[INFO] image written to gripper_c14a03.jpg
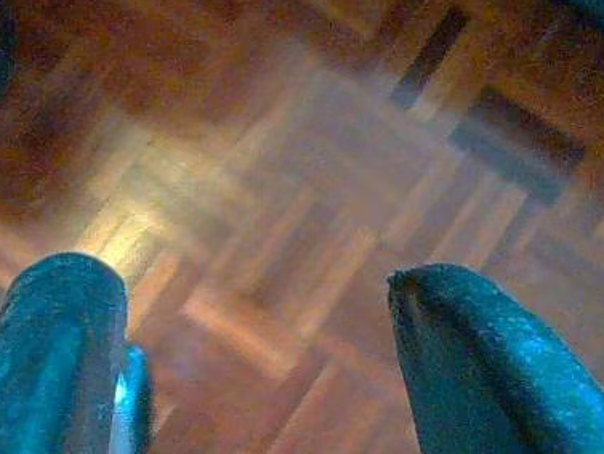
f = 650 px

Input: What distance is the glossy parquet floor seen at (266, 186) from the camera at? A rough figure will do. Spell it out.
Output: six hundred sixty-four millimetres
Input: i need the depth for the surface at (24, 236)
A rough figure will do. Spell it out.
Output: six hundred thirty millimetres
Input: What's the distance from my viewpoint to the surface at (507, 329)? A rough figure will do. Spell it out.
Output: seventy-five millimetres
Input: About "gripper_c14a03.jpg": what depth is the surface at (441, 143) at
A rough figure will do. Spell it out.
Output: six hundred ninety-five millimetres
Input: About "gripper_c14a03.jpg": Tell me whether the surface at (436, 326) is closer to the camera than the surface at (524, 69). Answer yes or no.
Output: yes
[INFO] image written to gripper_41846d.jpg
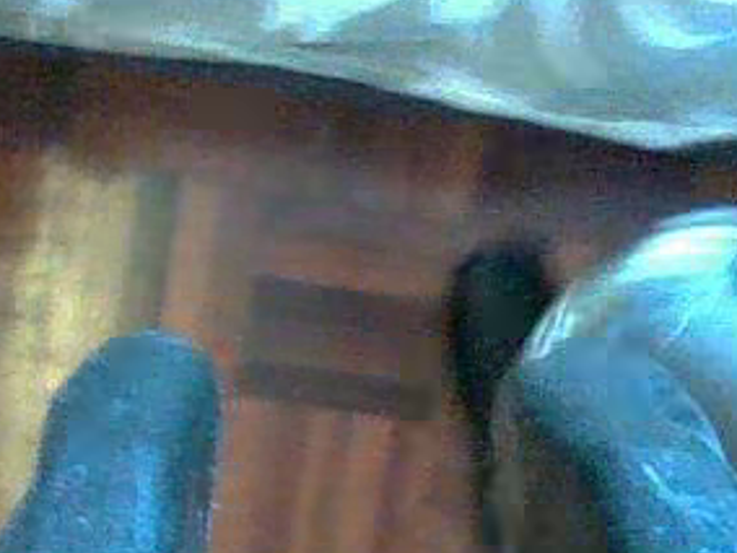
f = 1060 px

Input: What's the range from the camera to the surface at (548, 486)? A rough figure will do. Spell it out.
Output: eighty-seven millimetres
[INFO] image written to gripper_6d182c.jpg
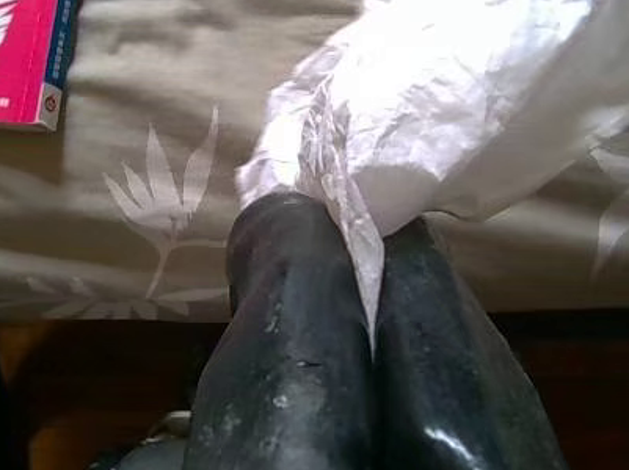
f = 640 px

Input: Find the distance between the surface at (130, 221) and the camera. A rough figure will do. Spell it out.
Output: two hundred sixty-six millimetres
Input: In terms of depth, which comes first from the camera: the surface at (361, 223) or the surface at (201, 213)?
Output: the surface at (361, 223)
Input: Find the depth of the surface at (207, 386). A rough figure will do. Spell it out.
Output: sixty millimetres
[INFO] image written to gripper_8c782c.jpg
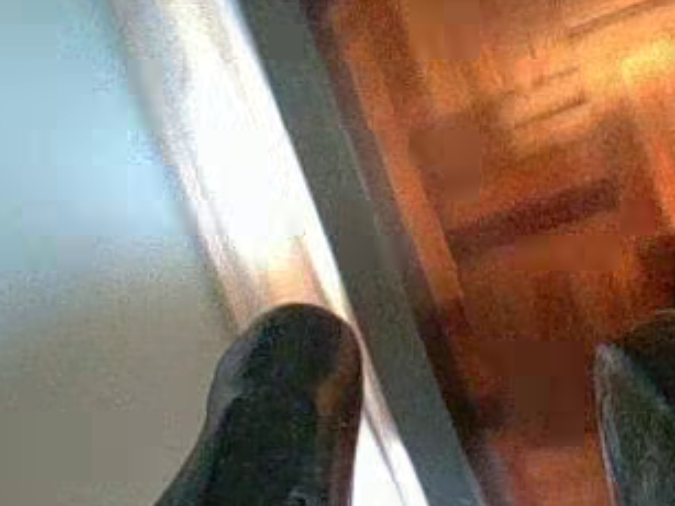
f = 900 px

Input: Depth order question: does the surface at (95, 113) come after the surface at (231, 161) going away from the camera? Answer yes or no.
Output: no
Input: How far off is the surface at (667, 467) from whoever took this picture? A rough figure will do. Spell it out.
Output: seventy-five millimetres
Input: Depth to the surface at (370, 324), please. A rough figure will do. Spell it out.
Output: six hundred twenty-eight millimetres
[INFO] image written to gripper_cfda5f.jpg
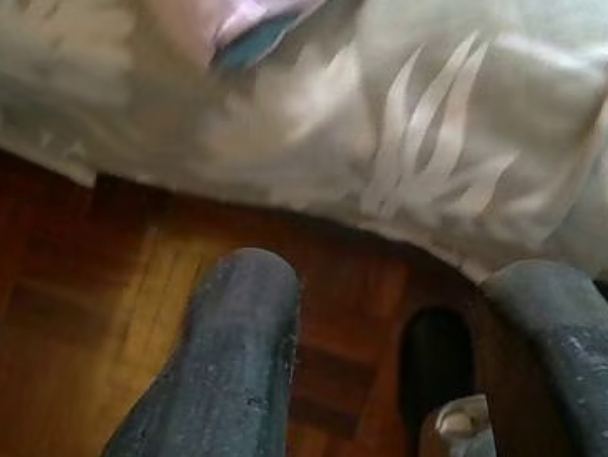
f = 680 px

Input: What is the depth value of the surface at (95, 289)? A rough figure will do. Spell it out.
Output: seven hundred three millimetres
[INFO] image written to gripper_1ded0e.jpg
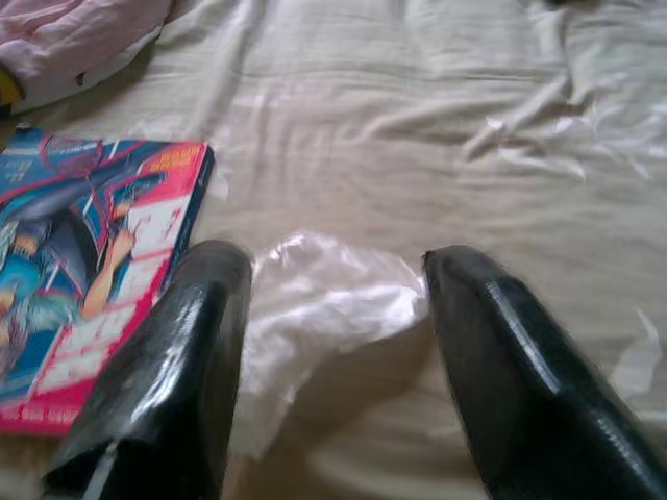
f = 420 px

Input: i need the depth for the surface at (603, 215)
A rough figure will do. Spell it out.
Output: three hundred fourteen millimetres
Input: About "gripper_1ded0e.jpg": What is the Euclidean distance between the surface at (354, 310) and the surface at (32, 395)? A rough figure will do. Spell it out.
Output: one hundred eighty millimetres
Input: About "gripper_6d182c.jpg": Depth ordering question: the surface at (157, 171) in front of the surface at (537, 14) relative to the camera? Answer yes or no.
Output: no
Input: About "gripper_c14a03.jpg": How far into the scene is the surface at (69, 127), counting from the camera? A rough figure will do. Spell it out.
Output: six hundred forty-four millimetres
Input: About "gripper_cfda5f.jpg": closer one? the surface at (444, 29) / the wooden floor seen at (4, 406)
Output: the surface at (444, 29)
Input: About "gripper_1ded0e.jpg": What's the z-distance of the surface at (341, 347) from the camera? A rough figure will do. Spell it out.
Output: two hundred twenty-eight millimetres
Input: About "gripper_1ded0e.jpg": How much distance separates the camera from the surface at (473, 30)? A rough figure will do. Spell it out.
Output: four hundred forty millimetres
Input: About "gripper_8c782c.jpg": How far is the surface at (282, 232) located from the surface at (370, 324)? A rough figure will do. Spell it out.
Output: ninety millimetres
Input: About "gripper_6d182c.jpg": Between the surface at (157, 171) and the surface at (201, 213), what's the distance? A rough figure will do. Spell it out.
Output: twenty-six millimetres
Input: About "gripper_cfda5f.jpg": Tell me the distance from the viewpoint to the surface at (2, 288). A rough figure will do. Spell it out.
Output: seven hundred fifteen millimetres
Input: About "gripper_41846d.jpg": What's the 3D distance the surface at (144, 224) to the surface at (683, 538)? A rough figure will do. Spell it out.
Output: six hundred four millimetres
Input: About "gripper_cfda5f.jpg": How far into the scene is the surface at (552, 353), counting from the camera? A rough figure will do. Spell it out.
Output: seventy-one millimetres
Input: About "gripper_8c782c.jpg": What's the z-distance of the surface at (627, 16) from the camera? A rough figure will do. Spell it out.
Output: six hundred twenty millimetres
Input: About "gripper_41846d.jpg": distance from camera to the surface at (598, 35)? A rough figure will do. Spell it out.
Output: three hundred sixty-seven millimetres
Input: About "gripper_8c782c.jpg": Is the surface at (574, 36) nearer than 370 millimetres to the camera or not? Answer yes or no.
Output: no
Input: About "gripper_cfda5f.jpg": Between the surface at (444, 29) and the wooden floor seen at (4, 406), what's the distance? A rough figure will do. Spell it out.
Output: six hundred forty-five millimetres
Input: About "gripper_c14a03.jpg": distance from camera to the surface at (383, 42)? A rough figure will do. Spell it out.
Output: six hundred ninety-two millimetres
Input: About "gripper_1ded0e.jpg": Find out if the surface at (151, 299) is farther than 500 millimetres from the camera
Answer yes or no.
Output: no
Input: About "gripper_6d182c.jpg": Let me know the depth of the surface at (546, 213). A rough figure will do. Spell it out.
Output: two hundred sixty-seven millimetres
